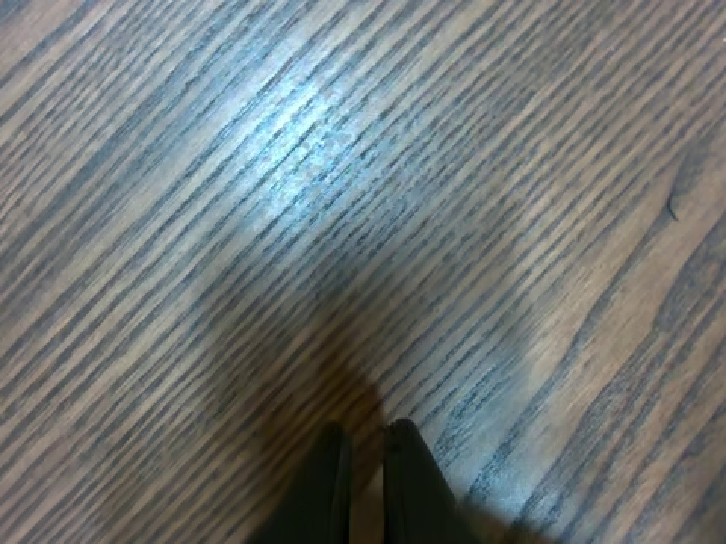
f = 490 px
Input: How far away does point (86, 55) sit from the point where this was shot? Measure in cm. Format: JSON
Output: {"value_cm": 9.9}
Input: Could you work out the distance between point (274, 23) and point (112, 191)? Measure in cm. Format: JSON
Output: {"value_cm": 4.8}
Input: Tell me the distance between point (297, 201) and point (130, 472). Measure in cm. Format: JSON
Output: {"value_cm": 6.6}
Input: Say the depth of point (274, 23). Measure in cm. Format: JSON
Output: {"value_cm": 10.0}
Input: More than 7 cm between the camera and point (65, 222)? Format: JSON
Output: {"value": true}
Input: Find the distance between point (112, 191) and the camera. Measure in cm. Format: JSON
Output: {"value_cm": 10.0}
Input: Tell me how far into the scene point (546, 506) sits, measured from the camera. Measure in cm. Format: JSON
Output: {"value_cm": 10.5}
